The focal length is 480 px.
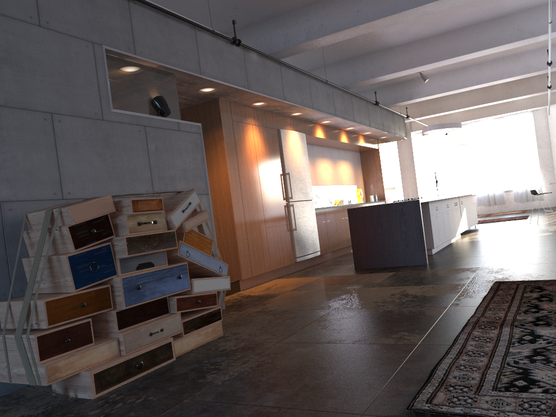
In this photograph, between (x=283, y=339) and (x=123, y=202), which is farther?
(x=283, y=339)

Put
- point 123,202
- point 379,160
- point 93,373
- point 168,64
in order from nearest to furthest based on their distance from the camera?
point 93,373, point 123,202, point 168,64, point 379,160

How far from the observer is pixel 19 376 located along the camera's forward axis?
2.92 meters

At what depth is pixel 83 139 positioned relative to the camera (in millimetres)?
4080

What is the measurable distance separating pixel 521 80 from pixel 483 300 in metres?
11.4

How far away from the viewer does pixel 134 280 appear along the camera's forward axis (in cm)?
346

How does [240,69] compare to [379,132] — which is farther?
[379,132]

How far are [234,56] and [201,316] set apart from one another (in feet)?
12.1

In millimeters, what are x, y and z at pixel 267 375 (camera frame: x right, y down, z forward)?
(-193, 977, 3001)

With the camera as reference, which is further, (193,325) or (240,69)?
(240,69)

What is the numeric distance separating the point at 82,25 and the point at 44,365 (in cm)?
293

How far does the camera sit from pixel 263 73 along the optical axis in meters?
6.90

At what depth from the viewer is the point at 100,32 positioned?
4.36 meters

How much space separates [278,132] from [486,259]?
3852mm

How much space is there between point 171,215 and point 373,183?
9.78 m

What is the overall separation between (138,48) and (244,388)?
3.55 metres

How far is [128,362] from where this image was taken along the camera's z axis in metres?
3.24

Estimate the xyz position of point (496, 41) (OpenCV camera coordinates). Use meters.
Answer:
(3.50, -3.15, 8.52)

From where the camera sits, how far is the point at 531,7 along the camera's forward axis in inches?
323

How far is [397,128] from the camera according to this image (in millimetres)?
12967

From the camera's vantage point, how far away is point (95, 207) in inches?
128

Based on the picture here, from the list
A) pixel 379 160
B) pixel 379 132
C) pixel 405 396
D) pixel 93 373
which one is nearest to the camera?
pixel 405 396

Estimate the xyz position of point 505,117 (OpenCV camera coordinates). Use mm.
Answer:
(8196, -4013, 19018)
